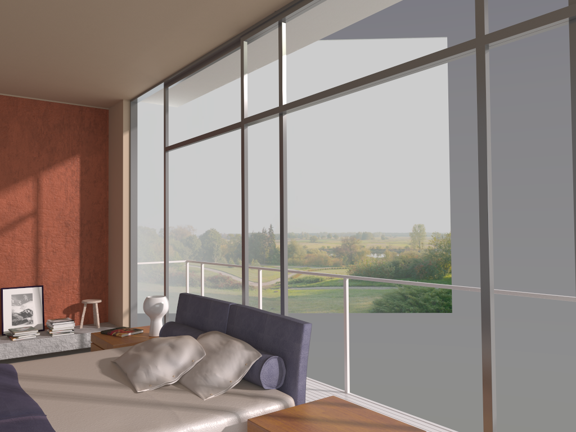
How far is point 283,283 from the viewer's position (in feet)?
12.5

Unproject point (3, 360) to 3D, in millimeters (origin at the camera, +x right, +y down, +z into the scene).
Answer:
(-3309, 1676, 5793)

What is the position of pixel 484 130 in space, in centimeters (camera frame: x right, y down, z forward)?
(96, -42, 243)

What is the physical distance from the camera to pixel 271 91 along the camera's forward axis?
76.6 feet

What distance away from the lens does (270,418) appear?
2426 millimetres

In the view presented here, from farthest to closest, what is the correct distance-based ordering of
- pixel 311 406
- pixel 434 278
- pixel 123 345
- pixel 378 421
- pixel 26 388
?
pixel 434 278, pixel 123 345, pixel 26 388, pixel 311 406, pixel 378 421

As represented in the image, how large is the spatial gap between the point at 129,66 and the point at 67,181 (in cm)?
214

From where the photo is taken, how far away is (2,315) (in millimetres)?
5889

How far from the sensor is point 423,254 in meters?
22.8

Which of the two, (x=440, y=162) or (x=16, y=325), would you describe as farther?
(x=440, y=162)

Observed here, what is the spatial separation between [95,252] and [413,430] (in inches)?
212

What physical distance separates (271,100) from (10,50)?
19.2 m

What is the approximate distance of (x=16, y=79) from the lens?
545cm

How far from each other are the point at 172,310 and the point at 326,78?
512 inches

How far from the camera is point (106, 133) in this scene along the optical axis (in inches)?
266

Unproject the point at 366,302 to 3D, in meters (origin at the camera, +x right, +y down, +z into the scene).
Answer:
(3.60, 3.99, 22.88)

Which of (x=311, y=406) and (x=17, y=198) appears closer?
(x=311, y=406)

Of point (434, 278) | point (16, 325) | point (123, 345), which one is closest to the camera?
point (123, 345)

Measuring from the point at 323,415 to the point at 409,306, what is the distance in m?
21.3

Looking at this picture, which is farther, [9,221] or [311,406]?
[9,221]

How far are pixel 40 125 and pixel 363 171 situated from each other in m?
18.1

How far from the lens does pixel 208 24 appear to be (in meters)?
4.06

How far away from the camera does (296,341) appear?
2.90 metres
